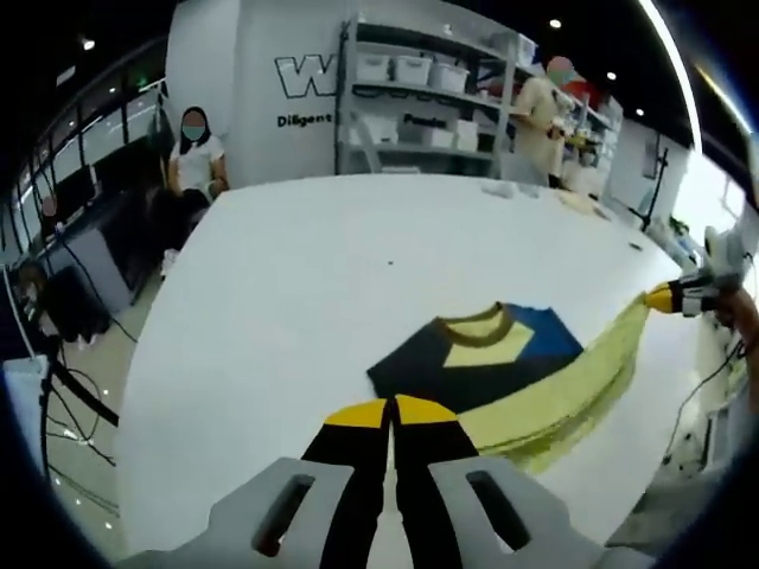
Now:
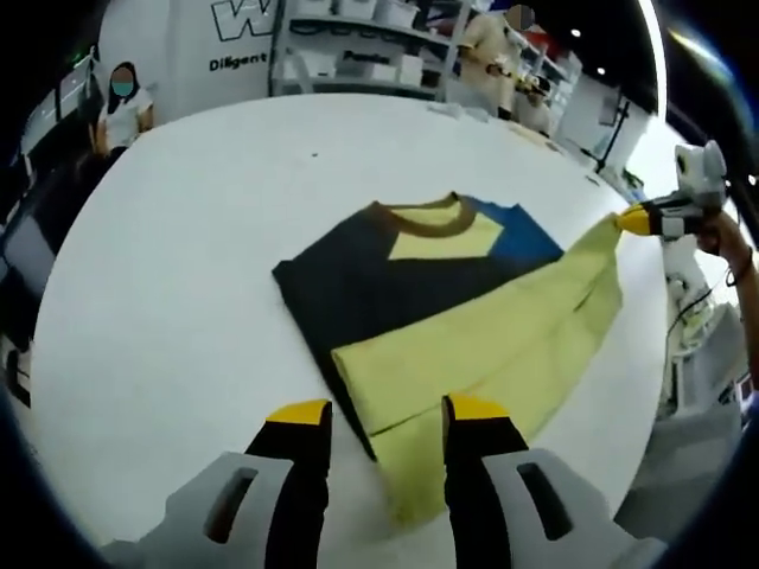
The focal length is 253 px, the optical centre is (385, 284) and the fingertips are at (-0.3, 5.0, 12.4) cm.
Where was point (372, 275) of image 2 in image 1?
[432, 378]
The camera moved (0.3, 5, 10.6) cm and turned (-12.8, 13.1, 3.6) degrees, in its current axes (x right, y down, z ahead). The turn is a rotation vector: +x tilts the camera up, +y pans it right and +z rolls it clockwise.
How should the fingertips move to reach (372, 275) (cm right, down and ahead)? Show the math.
In image 1: (432, 378)
Lens distortion: too large to triangulate
Depth by eye ~ 19.2 cm
Right of the camera = (x - centre x) * depth / focal length = (372 - 385) * 19.2 / 253 = -1.0 cm
Down from the camera = (y - centre y) * depth / focal length = (275 - 284) * 19.2 / 253 = -0.7 cm
Offset = (right, down, depth) - fingertips = (-1.0, -0.7, 19.2) - (-0.3, 5.0, 12.4) = (-0.7, -5.7, 6.8) cm
Between the fingers? no
